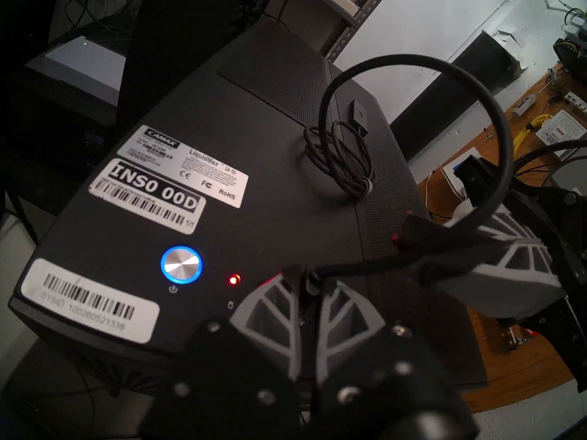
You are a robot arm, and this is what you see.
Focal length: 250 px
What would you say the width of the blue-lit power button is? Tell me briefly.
Just about 0.018 metres.
